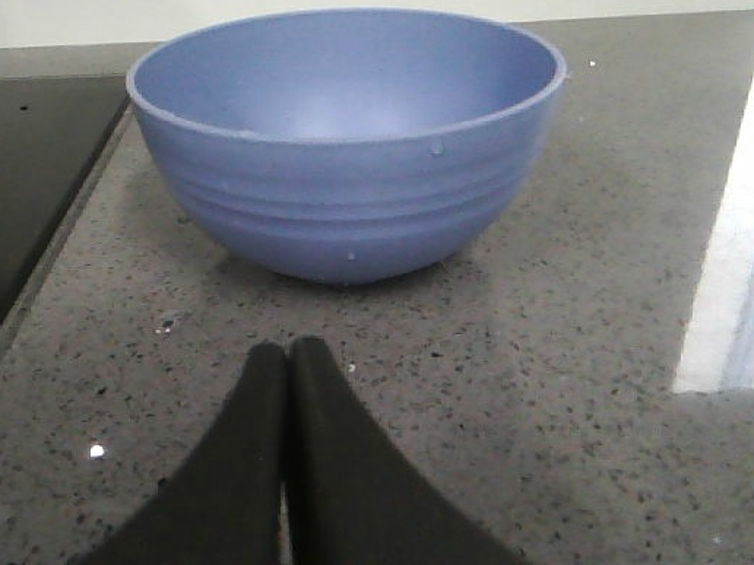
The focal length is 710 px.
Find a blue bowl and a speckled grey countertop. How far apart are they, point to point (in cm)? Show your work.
Blue bowl: at (344, 142), depth ≈ 18.6 cm
Speckled grey countertop: at (553, 359), depth ≈ 21.8 cm
Difference across the image ≈ 9.1 cm
Depth difference = 21.8 − 18.6 = 3.2 cm
Distance = √(difference across the image² + depth difference²) = √(9.1² + 3.2²) = 9.6 cm
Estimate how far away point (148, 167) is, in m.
0.359
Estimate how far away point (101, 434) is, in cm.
20.0
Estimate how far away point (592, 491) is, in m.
0.176
